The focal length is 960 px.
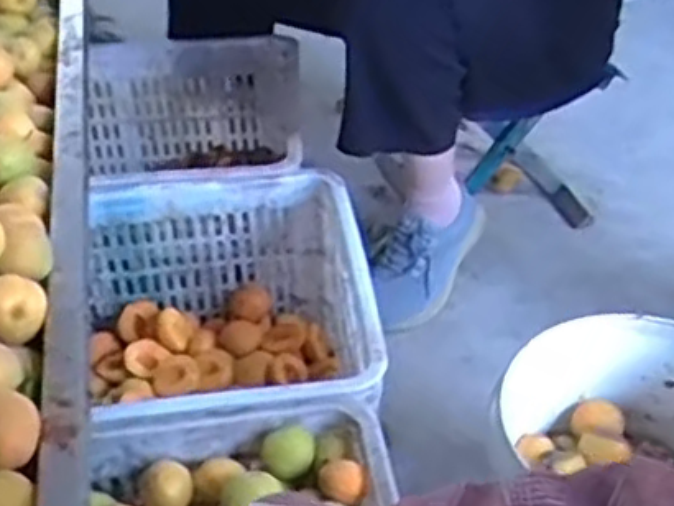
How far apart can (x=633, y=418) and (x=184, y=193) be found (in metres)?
0.529

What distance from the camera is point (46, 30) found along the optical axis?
101.2 cm

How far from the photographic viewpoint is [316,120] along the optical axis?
1563 millimetres

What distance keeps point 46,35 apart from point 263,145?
1.437ft

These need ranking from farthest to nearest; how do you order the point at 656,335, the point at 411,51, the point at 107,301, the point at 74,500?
1. the point at 107,301
2. the point at 411,51
3. the point at 656,335
4. the point at 74,500

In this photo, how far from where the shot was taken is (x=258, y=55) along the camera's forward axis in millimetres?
1270

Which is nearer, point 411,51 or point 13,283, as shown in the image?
point 13,283

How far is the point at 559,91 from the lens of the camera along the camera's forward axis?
1.151 m

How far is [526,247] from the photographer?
125.6cm

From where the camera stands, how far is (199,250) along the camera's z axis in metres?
1.127

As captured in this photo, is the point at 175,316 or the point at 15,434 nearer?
the point at 15,434

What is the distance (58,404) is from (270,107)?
818mm

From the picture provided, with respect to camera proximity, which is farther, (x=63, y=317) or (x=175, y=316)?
(x=175, y=316)

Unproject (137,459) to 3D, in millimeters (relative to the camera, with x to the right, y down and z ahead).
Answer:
(-171, 176, 824)

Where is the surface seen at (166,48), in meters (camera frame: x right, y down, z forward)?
(-0.236, -0.284, 1.324)

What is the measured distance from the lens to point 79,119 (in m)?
1.373

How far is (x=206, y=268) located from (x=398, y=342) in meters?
0.268

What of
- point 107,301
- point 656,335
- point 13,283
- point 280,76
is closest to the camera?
point 13,283

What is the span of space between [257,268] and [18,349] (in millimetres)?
541

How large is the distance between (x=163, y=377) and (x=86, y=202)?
227 mm

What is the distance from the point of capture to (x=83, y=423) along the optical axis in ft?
1.913

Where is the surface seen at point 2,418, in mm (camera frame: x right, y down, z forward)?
(-201, 99, 575)

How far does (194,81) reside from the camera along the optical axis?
1345 millimetres
